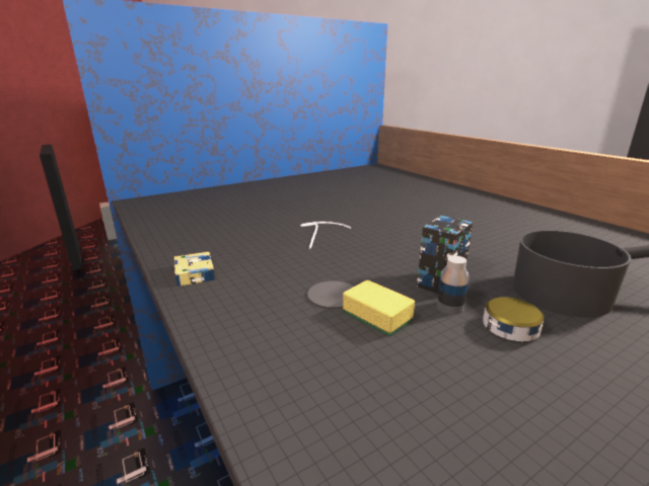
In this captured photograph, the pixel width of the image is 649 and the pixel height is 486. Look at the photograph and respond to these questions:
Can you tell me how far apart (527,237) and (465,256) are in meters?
0.13

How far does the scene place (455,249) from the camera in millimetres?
694

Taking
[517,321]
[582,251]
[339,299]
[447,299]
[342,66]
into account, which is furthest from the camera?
[342,66]

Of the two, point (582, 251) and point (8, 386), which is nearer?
point (582, 251)

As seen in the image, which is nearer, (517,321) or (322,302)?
(517,321)

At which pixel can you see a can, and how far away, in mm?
(513, 319), 594 mm

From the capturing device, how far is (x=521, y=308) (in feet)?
2.04

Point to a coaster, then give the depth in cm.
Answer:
[329,294], 72.7 cm

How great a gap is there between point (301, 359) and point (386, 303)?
16.7 cm

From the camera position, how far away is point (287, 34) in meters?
1.45

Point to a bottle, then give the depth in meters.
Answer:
(453, 286), 0.649 meters

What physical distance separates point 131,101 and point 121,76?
7.7 centimetres

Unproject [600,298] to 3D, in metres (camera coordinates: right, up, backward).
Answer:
(0.458, -0.092, -0.644)

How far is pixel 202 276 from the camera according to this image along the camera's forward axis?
0.78 m

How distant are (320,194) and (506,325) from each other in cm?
88.1

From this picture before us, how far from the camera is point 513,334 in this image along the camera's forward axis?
0.59 m

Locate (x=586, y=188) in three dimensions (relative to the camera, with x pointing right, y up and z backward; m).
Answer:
(0.756, 0.156, -1.120)

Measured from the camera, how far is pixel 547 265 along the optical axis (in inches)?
25.90

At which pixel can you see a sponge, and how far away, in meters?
(378,307), 0.619 meters

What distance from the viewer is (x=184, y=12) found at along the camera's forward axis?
124.7 cm

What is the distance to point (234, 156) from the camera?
1491 millimetres
